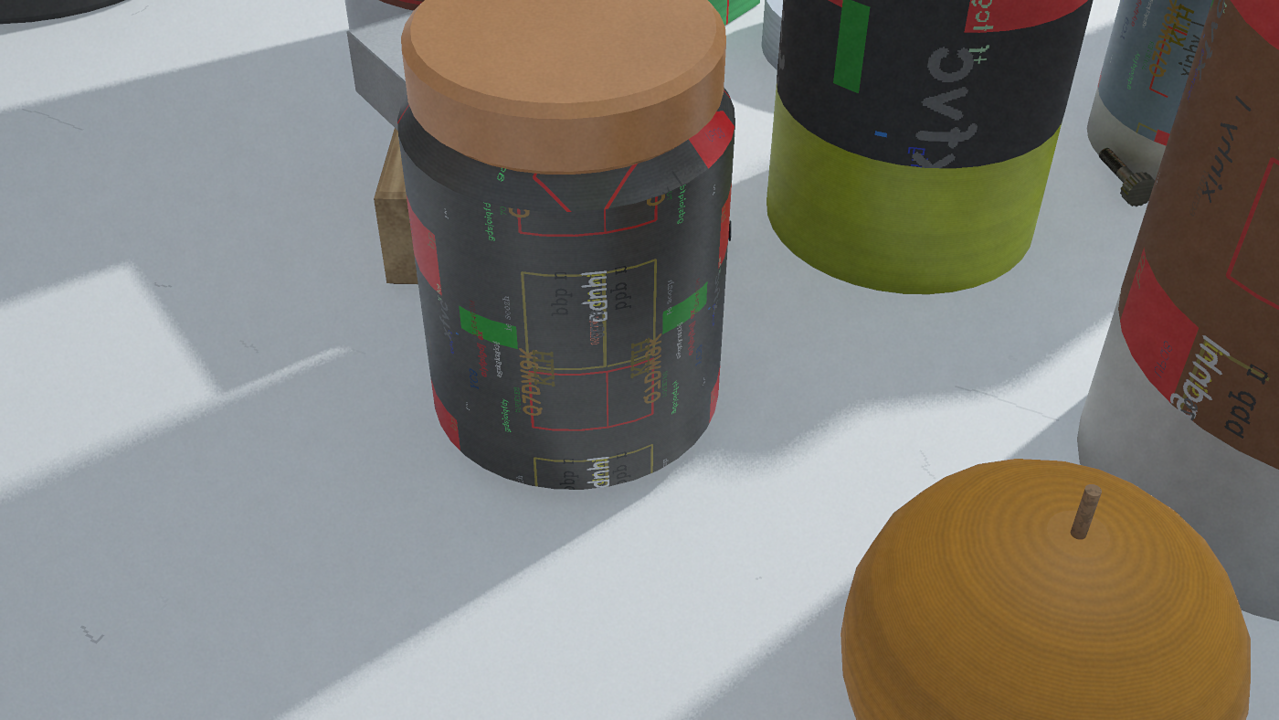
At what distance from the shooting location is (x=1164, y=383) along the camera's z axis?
26.7 centimetres

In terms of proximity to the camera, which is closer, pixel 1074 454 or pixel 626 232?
pixel 626 232

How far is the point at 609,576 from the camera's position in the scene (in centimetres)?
28.4

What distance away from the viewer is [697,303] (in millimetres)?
276

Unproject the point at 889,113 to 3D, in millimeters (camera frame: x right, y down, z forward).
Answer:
(60, -59, 322)

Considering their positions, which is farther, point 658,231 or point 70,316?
point 70,316

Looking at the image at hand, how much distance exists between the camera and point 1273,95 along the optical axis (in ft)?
0.731

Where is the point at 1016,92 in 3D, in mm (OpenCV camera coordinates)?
(90, -64, 318)

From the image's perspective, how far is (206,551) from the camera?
11.37 inches

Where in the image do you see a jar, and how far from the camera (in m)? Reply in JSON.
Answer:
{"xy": [569, 228], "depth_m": 0.247}

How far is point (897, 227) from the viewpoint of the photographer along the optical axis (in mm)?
342

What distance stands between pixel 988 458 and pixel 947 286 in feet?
0.200

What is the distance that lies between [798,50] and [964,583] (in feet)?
0.547

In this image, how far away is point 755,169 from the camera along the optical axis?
39.9cm

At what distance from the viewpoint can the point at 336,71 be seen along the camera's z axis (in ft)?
1.443

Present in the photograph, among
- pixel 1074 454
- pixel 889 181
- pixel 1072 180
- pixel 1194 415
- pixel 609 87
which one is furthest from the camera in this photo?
pixel 1072 180

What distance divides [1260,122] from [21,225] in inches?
12.46

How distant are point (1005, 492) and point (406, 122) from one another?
0.134 meters
